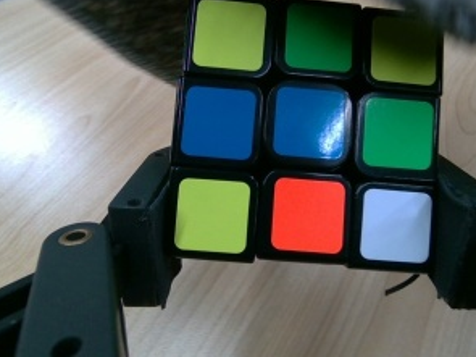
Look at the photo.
width of the colourful stickered puzzle cube = 2.5 inches
the colourful stickered puzzle cube depth = 3.3 inches
